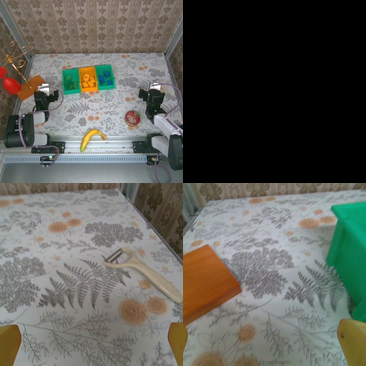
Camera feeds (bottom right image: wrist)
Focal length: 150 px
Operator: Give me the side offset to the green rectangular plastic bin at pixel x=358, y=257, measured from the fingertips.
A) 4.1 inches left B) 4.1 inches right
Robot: B
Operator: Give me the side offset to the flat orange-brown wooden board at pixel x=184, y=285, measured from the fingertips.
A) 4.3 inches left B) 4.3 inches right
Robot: A
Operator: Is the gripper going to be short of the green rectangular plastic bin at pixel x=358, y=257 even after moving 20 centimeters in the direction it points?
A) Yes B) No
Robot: B
